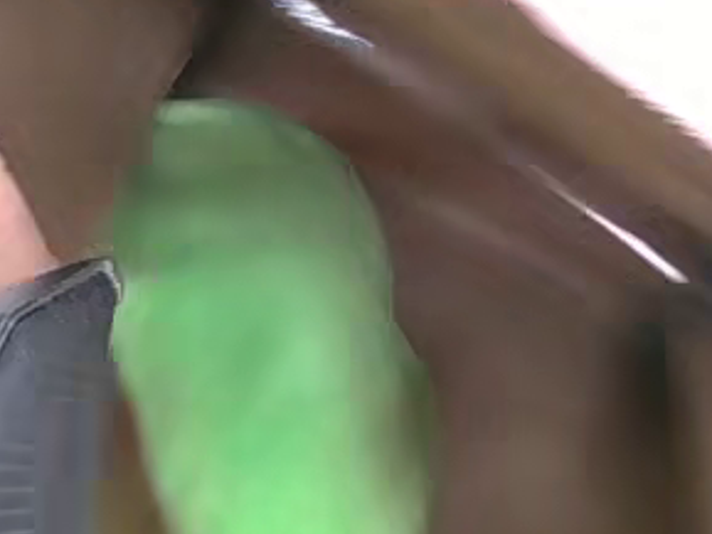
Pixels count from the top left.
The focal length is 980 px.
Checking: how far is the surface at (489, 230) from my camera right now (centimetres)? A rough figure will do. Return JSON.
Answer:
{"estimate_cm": 18}
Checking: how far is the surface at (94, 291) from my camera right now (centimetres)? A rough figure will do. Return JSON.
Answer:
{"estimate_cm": 10}
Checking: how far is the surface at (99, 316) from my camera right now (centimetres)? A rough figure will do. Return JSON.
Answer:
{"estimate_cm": 10}
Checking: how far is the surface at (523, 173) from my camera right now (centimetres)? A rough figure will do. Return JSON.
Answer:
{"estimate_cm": 17}
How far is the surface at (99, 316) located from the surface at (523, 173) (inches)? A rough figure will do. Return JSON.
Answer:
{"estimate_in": 4}
